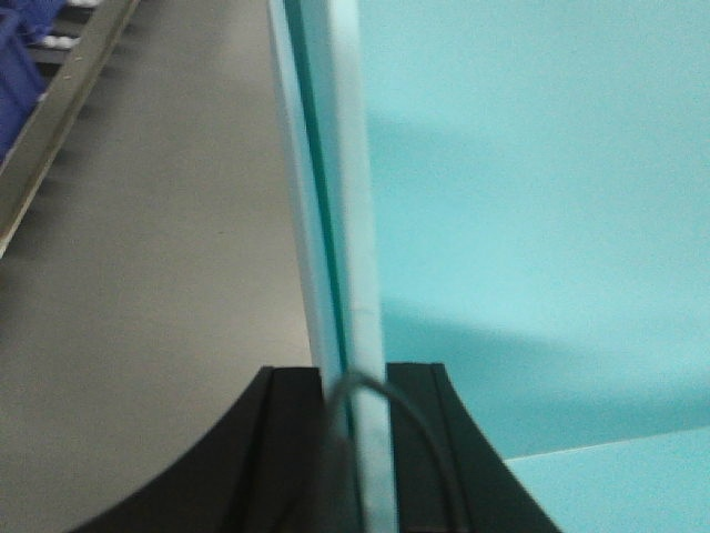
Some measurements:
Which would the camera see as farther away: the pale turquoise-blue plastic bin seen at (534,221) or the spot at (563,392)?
The spot at (563,392)
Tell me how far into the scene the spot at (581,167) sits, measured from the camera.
Approximately 18.5 centimeters
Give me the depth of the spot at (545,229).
Approximately 19.3 centimeters
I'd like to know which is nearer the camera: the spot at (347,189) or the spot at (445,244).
The spot at (347,189)
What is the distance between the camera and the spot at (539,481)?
Approximately 23.2 centimeters
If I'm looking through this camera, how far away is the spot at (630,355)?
Approximately 21.5 centimeters
